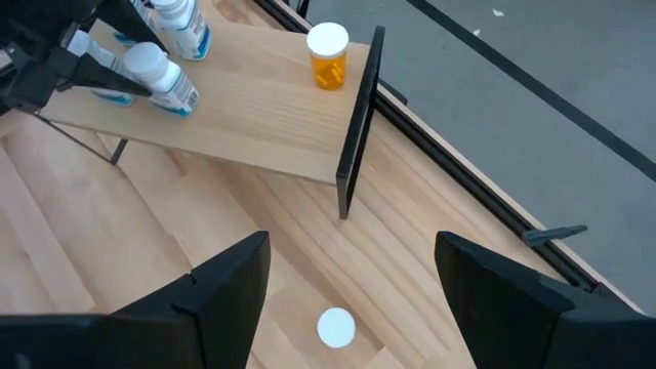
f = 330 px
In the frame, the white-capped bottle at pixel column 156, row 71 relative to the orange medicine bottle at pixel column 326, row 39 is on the left.
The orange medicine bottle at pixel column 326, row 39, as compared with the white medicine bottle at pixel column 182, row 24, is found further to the right in the image.
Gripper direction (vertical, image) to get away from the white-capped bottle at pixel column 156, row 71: down.
